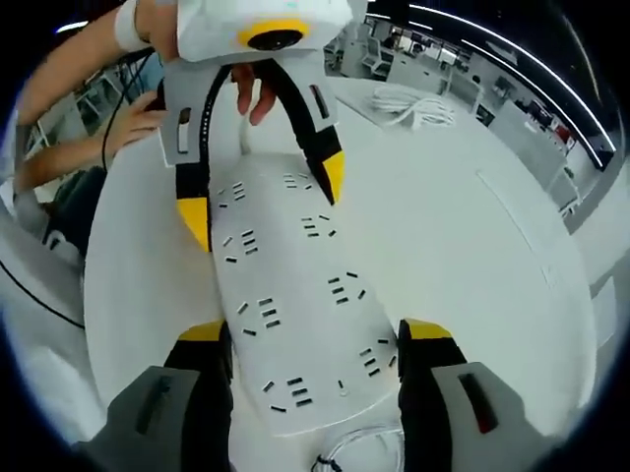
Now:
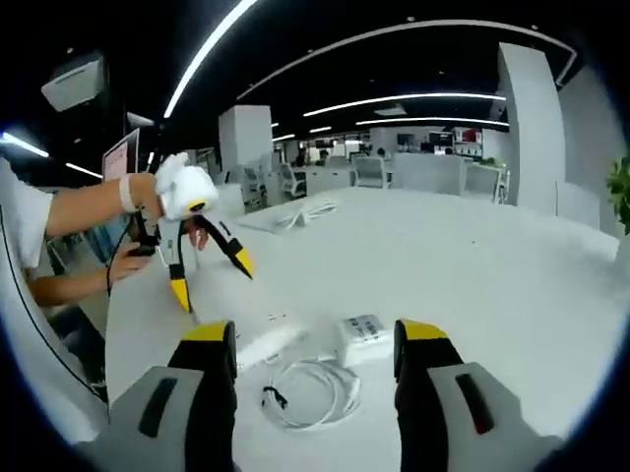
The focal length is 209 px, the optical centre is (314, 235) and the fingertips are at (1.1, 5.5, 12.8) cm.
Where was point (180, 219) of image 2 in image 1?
[219, 63]
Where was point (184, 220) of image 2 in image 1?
[230, 66]
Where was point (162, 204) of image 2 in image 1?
[178, 27]
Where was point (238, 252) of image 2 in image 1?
[330, 157]
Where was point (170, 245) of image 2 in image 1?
[186, 119]
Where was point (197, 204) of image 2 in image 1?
[274, 31]
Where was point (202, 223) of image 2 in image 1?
[271, 78]
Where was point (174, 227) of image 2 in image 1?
[201, 81]
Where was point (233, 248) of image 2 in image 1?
[324, 148]
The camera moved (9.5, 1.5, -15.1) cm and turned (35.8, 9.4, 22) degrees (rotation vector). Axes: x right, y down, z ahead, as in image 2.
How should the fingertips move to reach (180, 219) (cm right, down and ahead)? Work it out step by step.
In image 1: (219, 63)
Lens distortion: too large to triangulate
Depth by eye ≈ 22.9 cm
Right of the camera ≈ -17.4 cm
Down from the camera ≈ -2.0 cm
From the fingertips = (right, down, depth) - fingertips = (-17.4, -2.0, 22.9) - (1.1, 5.5, 12.8) = (-18.5, -7.5, 10.1) cm
If I closed now, would that point be between the fingertips? no
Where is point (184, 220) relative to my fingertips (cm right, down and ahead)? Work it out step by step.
In image 1: (230, 66)
Lens distortion: too large to triangulate
Depth by eye ≈ 24.3 cm
Right of the camera ≈ -17.7 cm
Down from the camera ≈ -2.0 cm
From the fingertips = (right, down, depth) - fingertips = (-17.7, -2.0, 24.3) - (1.1, 5.5, 12.8) = (-18.8, -7.5, 11.5) cm
If I closed now, would that point be between the fingertips? no
